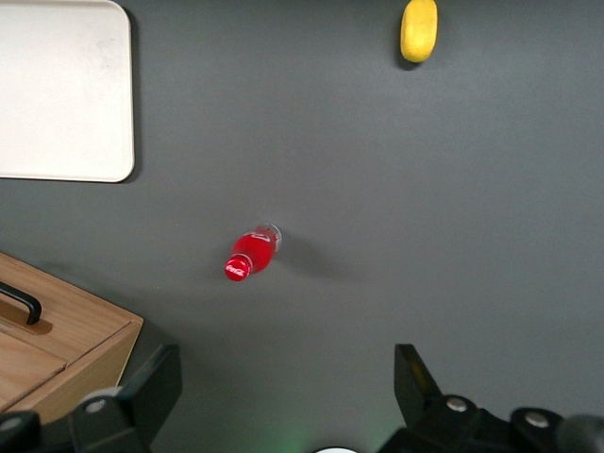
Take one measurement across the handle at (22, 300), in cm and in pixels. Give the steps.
Physical size ≈ 6.7 cm
Edge pixels: (9, 285), (39, 319)
Size in pixels = sqrt((39 - 9)^2 + (319 - 285)^2) = 45 px
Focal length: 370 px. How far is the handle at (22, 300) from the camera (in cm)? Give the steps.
Distance from the camera = focal length * physical size / size in pixels = 370 * 6.7 / 45 = 55.1 cm
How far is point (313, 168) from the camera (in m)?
0.573
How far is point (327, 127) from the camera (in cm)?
56.2
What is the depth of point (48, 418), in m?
0.435
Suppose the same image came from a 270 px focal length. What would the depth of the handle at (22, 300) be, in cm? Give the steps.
Distance from the camera = focal length * physical size / size in pixels = 270 * 6.7 / 45 = 40.2 cm
